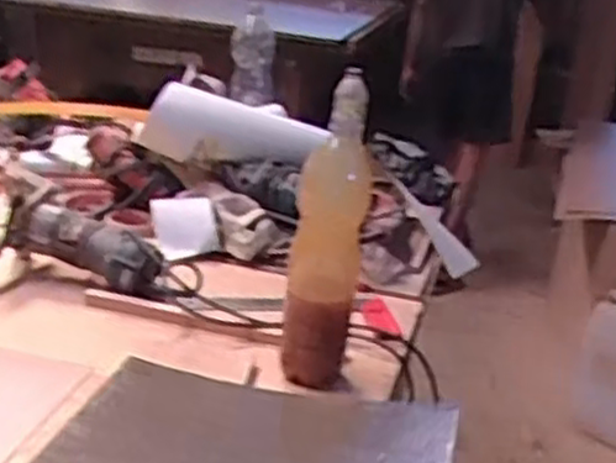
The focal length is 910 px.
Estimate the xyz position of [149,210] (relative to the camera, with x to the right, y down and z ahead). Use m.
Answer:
(-0.268, -0.036, 1.556)

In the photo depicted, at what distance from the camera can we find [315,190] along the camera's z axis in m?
1.048

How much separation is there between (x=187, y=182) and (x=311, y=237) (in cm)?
62.7

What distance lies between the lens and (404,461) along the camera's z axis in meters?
0.796

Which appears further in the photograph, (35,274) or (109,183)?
(109,183)

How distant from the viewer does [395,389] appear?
3.910 ft

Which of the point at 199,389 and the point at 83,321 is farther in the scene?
the point at 83,321

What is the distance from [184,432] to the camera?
84.3 cm

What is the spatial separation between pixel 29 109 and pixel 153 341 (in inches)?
31.06

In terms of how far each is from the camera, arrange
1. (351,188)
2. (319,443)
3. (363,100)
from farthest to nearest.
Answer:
(363,100)
(351,188)
(319,443)

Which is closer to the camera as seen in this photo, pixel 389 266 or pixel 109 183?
pixel 389 266

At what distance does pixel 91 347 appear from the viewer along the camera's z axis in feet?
3.924

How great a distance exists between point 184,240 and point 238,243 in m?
0.094

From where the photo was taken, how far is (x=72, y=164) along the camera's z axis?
67.26 inches

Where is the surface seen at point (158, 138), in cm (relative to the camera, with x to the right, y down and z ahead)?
(-27.9, -17.3, 171.4)

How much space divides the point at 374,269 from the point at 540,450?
4.379ft

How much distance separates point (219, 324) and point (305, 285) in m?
0.177

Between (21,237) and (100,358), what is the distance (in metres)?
0.249

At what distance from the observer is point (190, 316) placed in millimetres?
1227

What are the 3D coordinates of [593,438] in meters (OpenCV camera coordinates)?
(0.822, 0.598, 2.614)

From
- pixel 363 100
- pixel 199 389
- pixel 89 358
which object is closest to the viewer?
pixel 199 389

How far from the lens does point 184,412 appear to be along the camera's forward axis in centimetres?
87.4

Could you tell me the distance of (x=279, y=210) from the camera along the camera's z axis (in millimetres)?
1494
